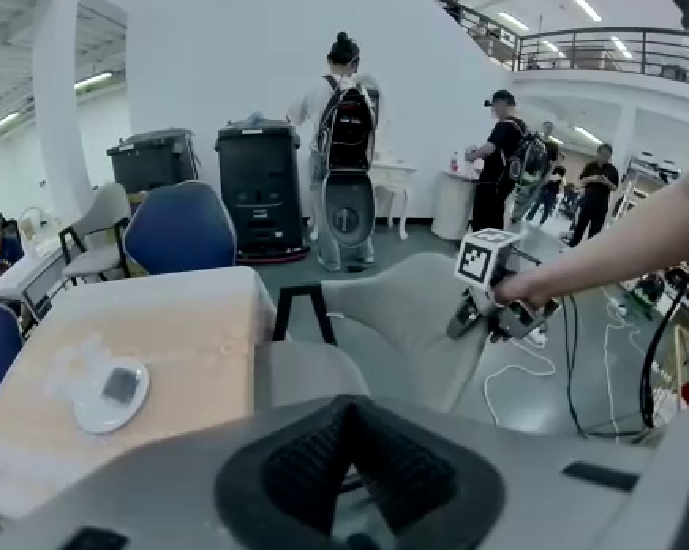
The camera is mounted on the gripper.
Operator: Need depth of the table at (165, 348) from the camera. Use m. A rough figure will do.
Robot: 0.39 meters
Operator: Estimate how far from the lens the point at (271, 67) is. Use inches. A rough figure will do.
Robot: 66 inches
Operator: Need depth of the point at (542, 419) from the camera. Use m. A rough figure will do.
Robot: 0.85 meters
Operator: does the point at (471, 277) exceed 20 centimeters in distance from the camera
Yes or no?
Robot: yes
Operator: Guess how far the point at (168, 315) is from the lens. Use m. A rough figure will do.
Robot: 0.47 meters
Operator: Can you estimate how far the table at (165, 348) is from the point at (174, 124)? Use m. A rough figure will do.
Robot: 2.32 meters
